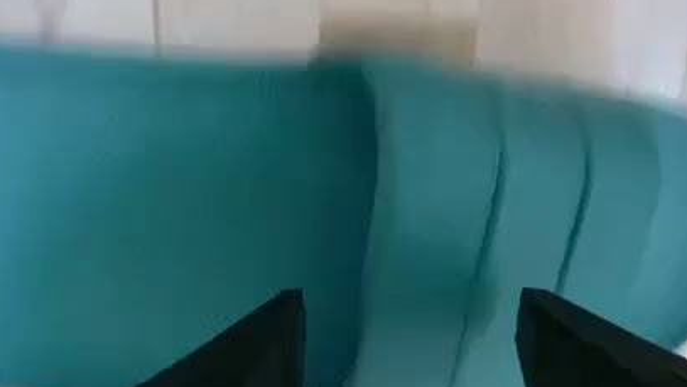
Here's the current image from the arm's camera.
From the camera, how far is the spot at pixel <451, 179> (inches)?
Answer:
4.2 inches
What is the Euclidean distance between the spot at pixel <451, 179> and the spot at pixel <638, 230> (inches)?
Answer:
2.3 inches
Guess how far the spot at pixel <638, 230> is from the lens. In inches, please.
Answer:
5.2 inches
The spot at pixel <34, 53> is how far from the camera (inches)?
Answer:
5.2 inches
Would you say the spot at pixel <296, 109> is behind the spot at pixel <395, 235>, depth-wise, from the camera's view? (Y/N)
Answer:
Y
